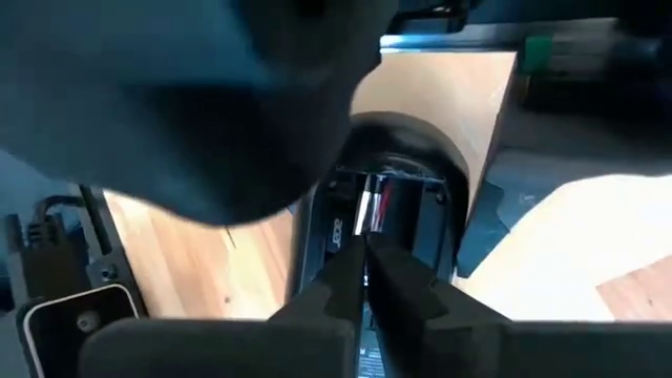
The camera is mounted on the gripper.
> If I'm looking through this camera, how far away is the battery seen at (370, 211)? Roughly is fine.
11 cm
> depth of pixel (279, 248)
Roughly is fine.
14 cm
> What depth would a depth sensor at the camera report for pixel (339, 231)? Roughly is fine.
11 cm
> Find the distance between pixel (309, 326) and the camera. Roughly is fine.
3 cm
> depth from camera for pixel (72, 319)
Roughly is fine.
13 cm
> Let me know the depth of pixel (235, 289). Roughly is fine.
14 cm
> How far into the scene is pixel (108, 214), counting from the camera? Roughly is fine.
16 cm
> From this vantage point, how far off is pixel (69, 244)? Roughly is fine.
15 cm
